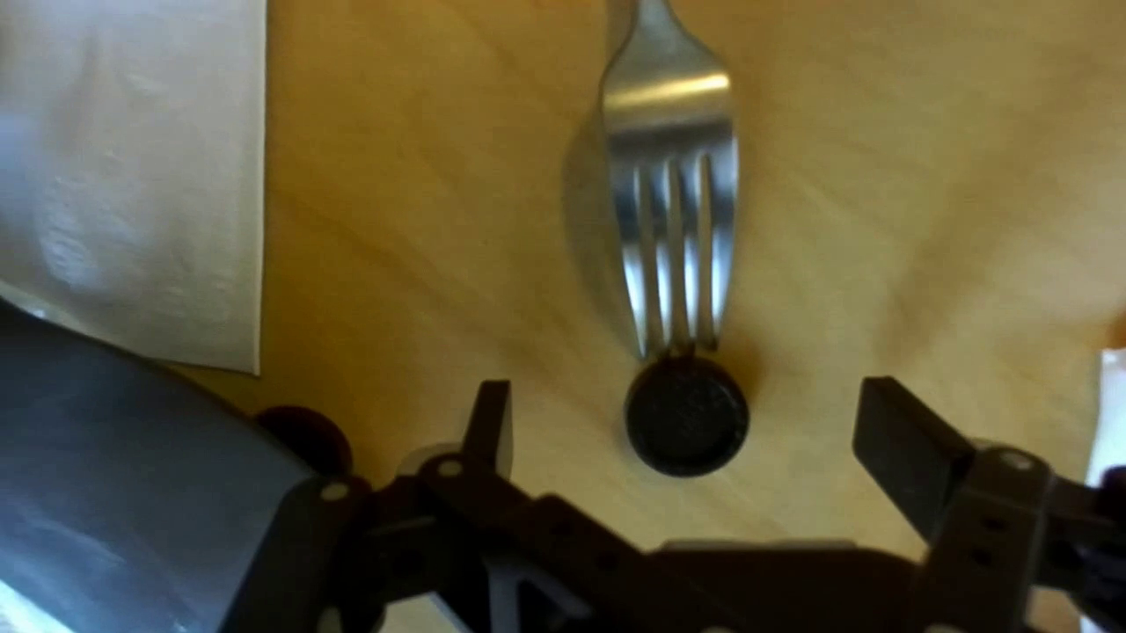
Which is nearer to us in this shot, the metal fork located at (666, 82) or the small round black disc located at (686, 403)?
the metal fork
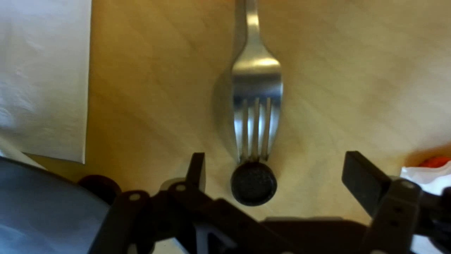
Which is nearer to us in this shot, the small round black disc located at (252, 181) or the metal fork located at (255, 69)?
the metal fork
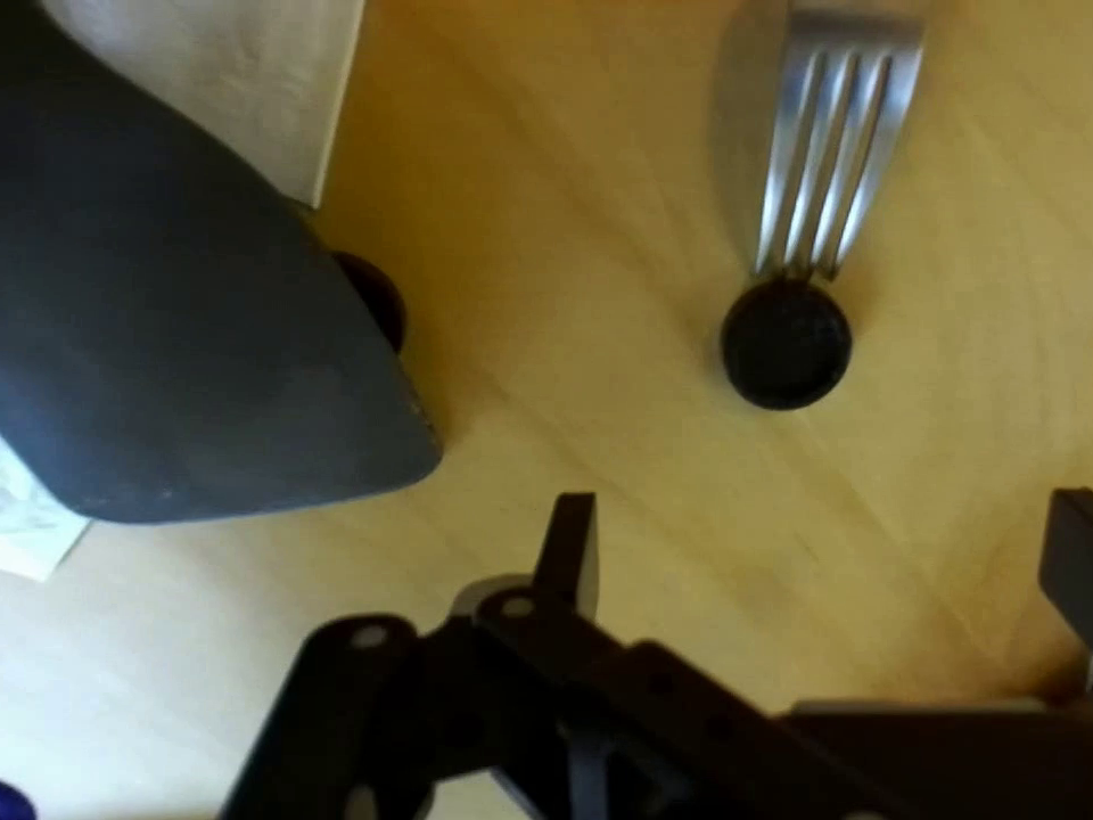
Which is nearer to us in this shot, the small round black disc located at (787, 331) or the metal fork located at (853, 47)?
the metal fork
